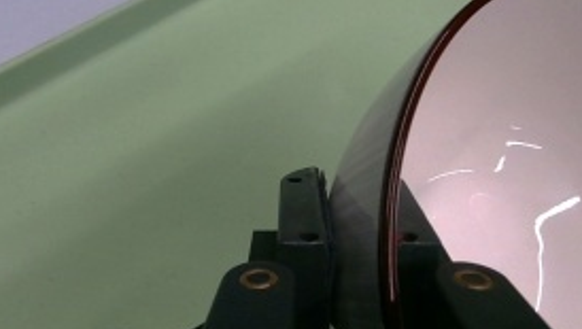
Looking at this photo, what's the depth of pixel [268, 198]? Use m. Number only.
0.185
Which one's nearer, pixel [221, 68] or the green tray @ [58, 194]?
green tray @ [58, 194]
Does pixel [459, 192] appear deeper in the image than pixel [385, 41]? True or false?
False
